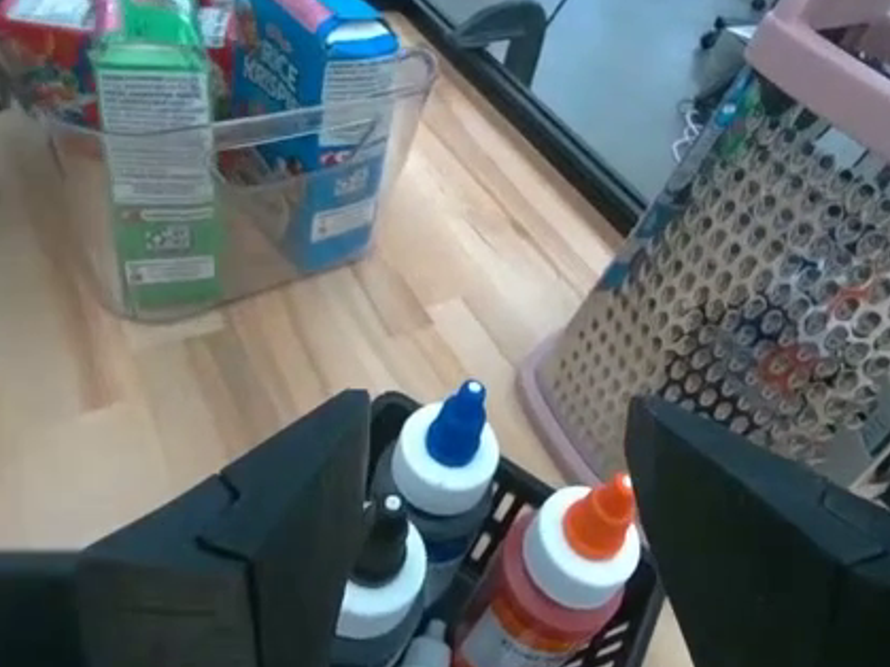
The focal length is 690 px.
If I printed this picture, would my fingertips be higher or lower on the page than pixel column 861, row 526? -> Higher.
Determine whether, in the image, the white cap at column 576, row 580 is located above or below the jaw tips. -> Below.
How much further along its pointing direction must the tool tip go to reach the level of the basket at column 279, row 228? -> 209 mm.
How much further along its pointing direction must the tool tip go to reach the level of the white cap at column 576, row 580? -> 36 mm.
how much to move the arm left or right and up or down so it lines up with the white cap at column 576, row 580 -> 21 mm right, 67 mm down.
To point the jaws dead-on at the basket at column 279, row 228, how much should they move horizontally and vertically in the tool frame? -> 87 mm left, 24 mm down.
